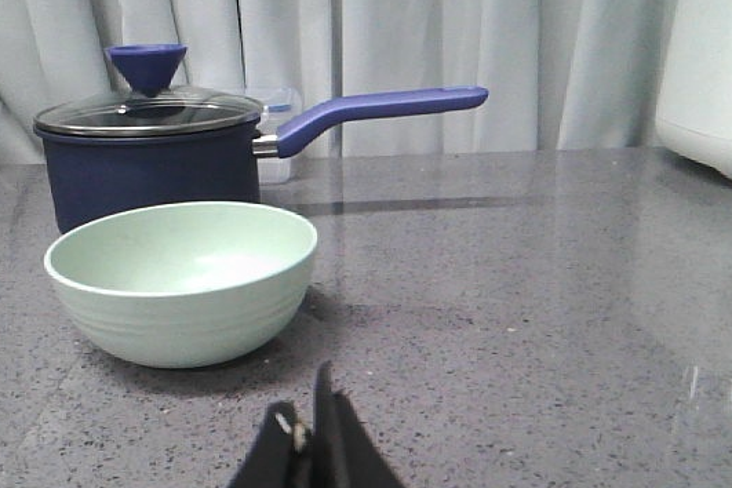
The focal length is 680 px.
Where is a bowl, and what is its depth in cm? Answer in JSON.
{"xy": [159, 254], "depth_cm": 39.7}
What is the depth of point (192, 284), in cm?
40.0
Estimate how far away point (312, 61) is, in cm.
72.1
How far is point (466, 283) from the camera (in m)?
0.420
